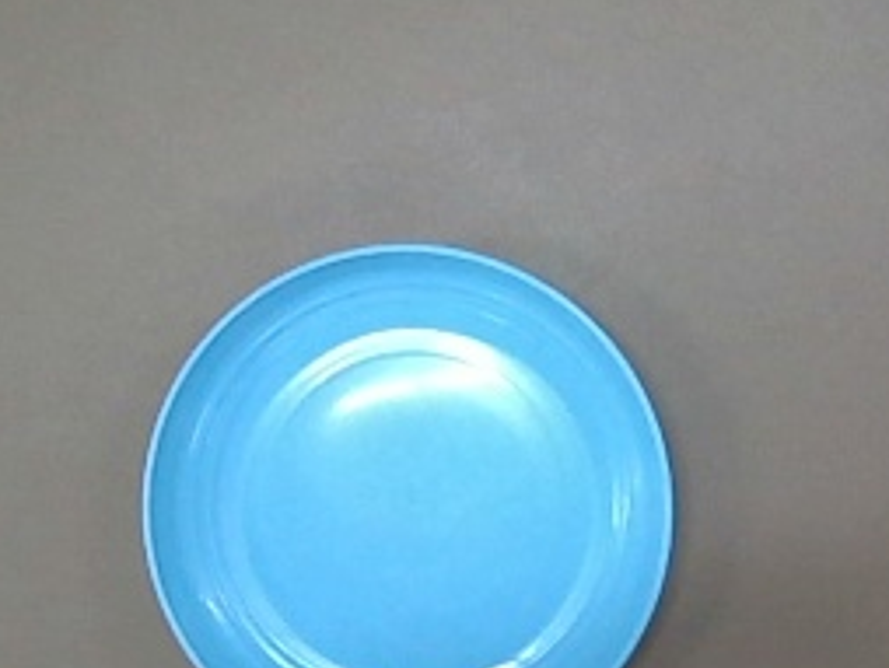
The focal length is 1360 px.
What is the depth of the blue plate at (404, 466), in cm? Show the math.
True size ~ 19.7 cm
Edges: (145, 508), (670, 508)
Size in the image = 670 - 145 = 525 px
Depth = focal length * true size / size in the image = 1360 * 19.7 / 525 = 51.0 cm
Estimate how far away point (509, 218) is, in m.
0.524
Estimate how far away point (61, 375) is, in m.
0.532
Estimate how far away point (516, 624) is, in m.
0.518
